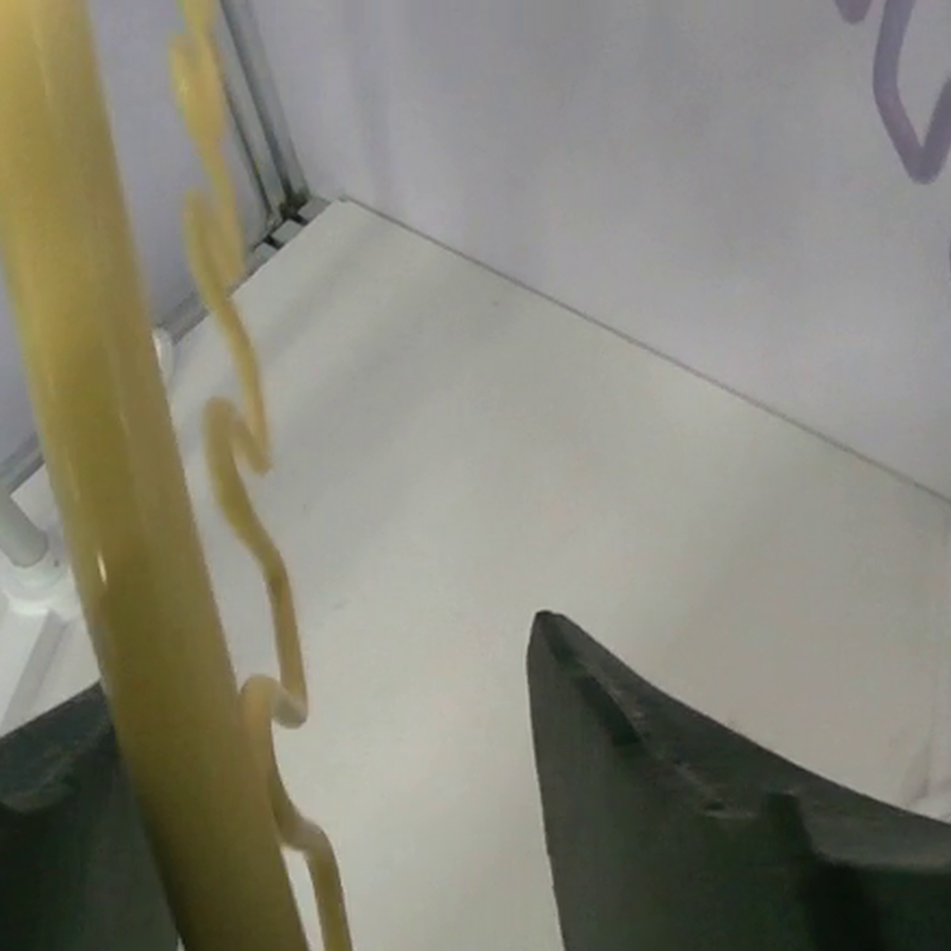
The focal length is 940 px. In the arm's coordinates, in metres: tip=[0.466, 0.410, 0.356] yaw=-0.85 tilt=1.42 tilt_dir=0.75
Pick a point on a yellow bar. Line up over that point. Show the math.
Yellow bar: pixel (27, 44)
Going straight down, the gripper lands at: (516, 918)
Offset right in the image ≈ -0.010 m
Offset up in the image ≈ 0.010 m
Image right, in the arm's axes = (cos(yaw), sin(yaw)) = (cos(-0.85), sin(-0.85)) = (0.660, -0.751)
Image up, in the arm's axes = (-sin(yaw), cos(yaw)) = (0.751, 0.660)
Move = offset right · image right + offset up · image up = -0.010 · (0.660, -0.751) + 0.010 · (0.751, 0.660) = (0.001, 0.014) m
New position = tip + move = (0.466, 0.410) + (0.001, 0.014) = (0.467, 0.424) m
Length of the move = √(0.001² + 0.014²) = 0.014 m
Lined up before the move (within 0.02 m)? 0.014 < 0.02, so yes
